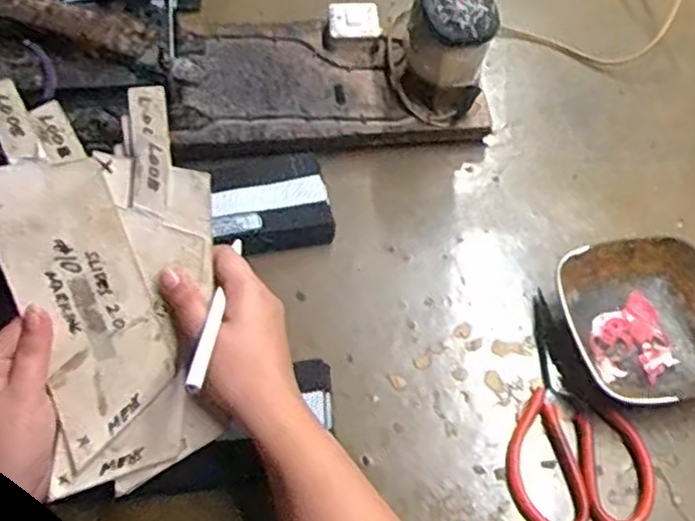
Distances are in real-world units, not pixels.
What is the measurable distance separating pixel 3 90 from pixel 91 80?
0.527 ft

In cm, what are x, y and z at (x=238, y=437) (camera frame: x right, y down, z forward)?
(-7.5, 12.1, 46.7)

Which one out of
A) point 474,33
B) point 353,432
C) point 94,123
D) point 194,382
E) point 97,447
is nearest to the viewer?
point 194,382

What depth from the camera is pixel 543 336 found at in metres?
0.528

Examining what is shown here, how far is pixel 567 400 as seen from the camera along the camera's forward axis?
50.1cm

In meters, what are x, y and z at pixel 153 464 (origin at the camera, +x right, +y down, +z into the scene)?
(-0.123, 0.130, 0.435)

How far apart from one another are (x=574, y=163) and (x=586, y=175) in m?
0.017

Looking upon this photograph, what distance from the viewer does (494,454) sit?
481 mm

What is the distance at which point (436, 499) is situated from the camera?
1.530ft

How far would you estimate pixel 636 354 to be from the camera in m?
0.511

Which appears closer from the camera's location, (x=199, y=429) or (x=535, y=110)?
(x=199, y=429)

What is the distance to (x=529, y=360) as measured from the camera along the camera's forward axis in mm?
518

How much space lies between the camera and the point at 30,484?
0.407 meters

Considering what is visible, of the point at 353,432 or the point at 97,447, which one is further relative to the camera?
the point at 353,432

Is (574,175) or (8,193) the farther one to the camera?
(574,175)

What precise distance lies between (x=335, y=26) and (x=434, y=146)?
153mm

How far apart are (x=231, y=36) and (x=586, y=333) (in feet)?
1.405

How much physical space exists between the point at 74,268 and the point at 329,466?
203 millimetres

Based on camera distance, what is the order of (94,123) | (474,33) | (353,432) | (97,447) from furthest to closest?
(94,123) → (474,33) → (353,432) → (97,447)

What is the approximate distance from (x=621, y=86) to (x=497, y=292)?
0.917 ft

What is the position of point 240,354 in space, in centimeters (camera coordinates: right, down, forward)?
(-6.4, 5.6, 40.4)

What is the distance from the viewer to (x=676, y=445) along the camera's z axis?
0.486m

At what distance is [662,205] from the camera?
1.979 feet
